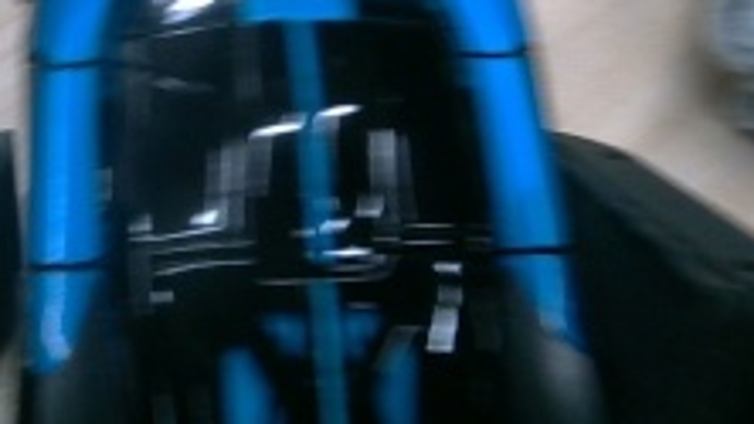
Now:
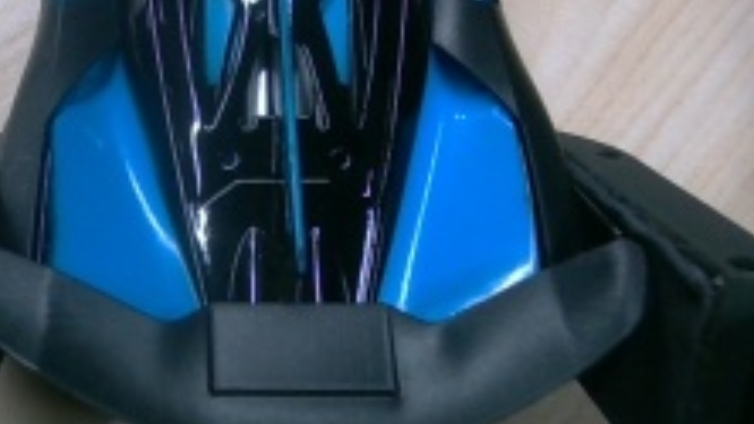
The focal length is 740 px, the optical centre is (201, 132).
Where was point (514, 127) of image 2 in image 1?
moved
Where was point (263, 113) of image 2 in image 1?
moved
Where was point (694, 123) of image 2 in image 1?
out of view
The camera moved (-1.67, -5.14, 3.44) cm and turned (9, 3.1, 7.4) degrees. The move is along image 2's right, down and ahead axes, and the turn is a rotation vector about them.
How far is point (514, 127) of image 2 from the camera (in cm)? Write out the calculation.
Match in image 1: it moved, so can't triangulate
Depth by eye ~ 7.7 cm
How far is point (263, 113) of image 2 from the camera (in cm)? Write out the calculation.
Match in image 1: it moved, so can't triangulate
Depth by eye ~ 7.5 cm
